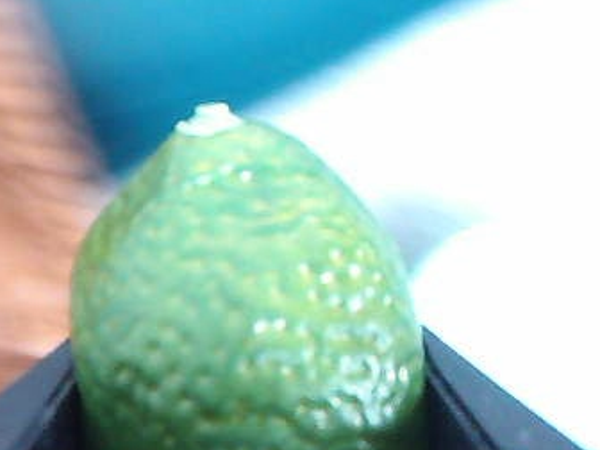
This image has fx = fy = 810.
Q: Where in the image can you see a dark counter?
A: The camera can't see the dark counter from here.
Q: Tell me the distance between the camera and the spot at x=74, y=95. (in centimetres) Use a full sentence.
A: In camera coordinates, the spot at x=74, y=95 has a depth of 30.9cm.
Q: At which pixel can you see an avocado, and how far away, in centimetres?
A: x=252, y=352, 9.0cm
